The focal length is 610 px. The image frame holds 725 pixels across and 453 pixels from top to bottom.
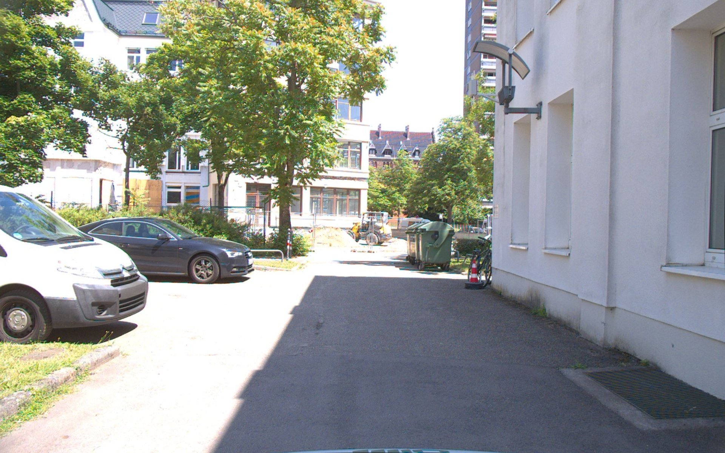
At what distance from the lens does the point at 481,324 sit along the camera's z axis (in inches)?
344

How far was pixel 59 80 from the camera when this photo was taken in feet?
74.9

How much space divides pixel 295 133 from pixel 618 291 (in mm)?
16344

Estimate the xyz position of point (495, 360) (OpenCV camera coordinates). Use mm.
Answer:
(1385, 1427, 6616)

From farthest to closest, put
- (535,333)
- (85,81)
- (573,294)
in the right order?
(85,81) > (573,294) > (535,333)

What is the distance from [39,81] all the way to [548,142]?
755 inches

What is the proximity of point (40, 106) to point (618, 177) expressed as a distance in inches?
845

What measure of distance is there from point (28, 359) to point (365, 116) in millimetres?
52061

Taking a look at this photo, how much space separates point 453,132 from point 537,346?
59.9 meters

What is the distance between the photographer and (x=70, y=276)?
6956 mm

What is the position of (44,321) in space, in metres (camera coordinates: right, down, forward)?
(-3.64, 1.05, 6.85)

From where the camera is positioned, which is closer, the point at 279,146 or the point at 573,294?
the point at 573,294

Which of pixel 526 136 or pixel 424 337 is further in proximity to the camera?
pixel 526 136

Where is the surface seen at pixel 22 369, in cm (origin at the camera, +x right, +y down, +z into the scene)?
(-309, 125, 545)

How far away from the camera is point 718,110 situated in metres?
5.99

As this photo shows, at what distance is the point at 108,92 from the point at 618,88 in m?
19.4

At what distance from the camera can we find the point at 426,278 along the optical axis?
1569cm

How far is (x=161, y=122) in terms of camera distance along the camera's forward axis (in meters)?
24.1

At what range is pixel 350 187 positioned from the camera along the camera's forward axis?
5614cm

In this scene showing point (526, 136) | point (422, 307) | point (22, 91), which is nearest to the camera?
point (422, 307)

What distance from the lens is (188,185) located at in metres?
55.7

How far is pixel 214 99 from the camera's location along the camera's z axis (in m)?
22.6

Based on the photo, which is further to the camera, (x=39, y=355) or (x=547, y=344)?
(x=547, y=344)
